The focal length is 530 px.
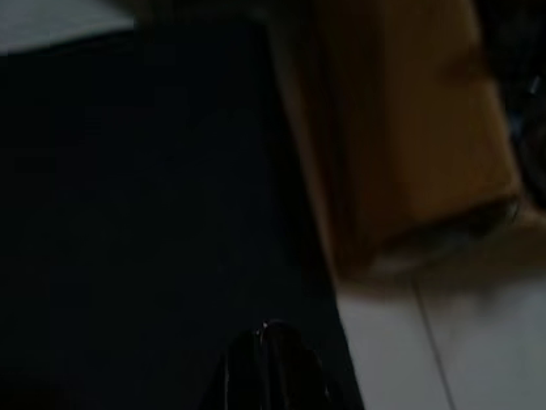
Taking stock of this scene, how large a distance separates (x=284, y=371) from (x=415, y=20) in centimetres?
41.3

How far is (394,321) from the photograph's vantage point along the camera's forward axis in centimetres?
67.7

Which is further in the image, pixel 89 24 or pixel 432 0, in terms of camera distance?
pixel 89 24

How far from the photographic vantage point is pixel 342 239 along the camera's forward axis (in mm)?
642

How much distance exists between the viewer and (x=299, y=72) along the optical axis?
0.72m

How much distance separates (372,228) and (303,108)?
0.24 meters

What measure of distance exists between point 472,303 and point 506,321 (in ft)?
0.17

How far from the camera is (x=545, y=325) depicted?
2.418 feet

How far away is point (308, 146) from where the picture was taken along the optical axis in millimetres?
698

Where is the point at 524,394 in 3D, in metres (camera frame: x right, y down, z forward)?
(0.322, 0.246, 0.704)

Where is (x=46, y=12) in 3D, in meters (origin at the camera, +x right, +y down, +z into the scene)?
(-0.287, -0.244, 0.660)

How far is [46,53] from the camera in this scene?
643mm

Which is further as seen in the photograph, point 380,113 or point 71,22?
point 71,22

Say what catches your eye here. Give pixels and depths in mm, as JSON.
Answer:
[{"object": "cardboard box", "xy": [402, 100], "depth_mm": 457}]

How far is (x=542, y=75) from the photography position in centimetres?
47.6

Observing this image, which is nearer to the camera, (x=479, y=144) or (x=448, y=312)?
(x=479, y=144)

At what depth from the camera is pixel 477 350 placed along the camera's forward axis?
0.70 metres

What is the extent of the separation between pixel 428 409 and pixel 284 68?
18.57 inches
